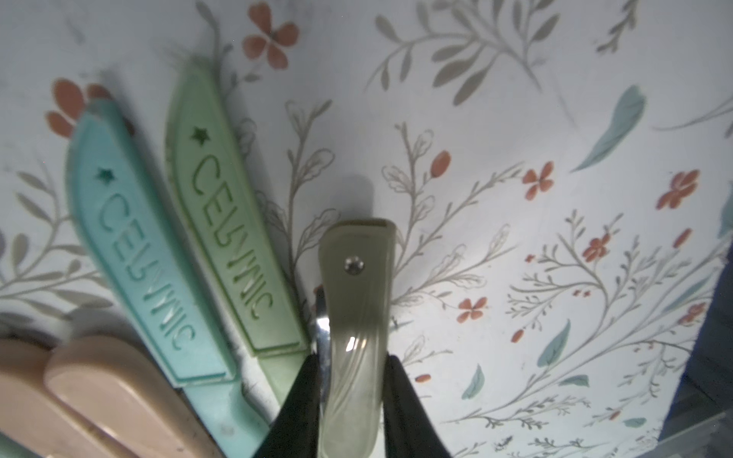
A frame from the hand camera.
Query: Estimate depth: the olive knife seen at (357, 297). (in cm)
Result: 8.0 cm
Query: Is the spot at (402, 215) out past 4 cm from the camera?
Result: yes
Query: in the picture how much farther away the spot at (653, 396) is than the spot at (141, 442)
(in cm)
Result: 8.9 cm
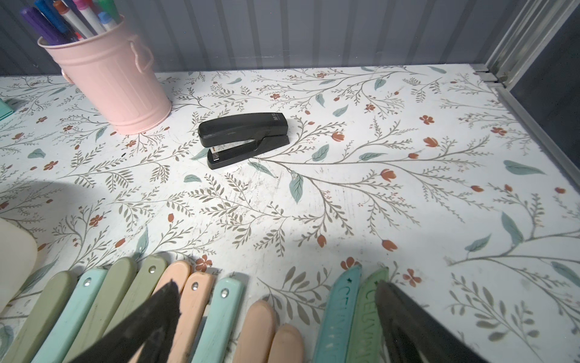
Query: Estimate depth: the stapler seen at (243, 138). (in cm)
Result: 23.4 cm
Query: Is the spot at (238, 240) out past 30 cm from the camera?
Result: no
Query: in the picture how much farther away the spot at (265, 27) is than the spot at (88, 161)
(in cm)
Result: 10.4 cm
